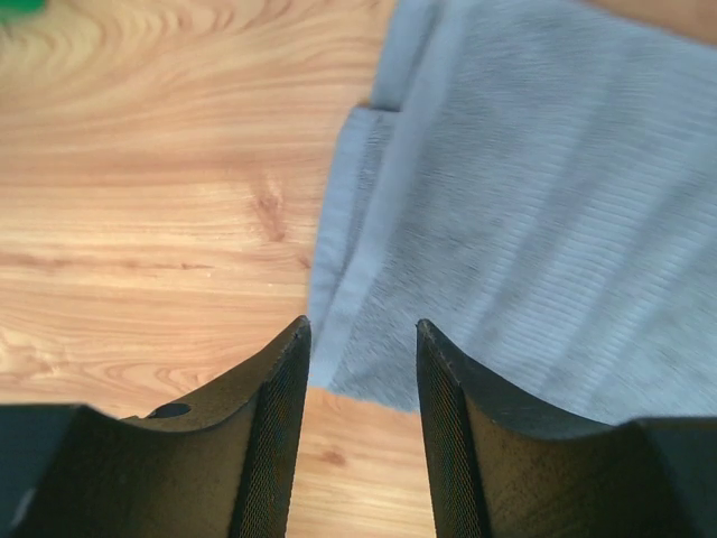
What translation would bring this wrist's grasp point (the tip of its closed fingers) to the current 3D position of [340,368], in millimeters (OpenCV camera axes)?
(-14, 37, 113)

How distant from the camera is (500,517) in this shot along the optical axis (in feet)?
0.21

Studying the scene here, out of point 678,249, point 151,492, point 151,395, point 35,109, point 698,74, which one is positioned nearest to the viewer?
point 151,492

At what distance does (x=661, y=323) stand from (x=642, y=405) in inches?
1.60

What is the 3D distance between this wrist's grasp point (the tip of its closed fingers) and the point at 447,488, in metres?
0.07

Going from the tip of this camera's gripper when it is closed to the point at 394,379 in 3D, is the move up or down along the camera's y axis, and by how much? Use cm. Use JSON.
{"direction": "down", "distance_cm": 4.2}

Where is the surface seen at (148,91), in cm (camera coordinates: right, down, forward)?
(-11.2, -9.3, 22.2)

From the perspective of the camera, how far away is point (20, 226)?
27.6 centimetres

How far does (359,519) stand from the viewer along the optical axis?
311 mm

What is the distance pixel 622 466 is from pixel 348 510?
1.033 feet

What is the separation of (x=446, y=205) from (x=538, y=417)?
5.90 inches

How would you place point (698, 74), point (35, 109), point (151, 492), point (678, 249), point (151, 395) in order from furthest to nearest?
point (151, 395) → point (35, 109) → point (678, 249) → point (698, 74) → point (151, 492)

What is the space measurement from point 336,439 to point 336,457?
0.051 ft

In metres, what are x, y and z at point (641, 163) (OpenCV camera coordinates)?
(0.118, -0.047, 0.185)

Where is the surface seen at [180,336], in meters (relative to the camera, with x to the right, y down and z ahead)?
(-0.120, 0.042, 0.281)

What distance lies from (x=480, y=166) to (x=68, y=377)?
32.4 cm

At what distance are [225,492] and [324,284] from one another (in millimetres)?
183

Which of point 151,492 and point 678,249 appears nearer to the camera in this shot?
point 151,492

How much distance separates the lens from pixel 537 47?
0.18 m

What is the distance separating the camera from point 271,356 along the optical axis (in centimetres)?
10.8

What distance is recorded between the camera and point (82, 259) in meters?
0.28

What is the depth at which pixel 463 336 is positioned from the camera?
0.773 ft

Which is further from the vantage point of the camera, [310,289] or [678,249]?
[310,289]

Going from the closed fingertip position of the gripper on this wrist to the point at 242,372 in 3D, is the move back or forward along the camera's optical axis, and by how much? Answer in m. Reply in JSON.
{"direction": "back", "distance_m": 0.052}

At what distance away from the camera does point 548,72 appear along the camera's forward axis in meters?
0.18

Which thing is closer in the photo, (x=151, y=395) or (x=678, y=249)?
(x=678, y=249)

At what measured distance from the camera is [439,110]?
0.19m
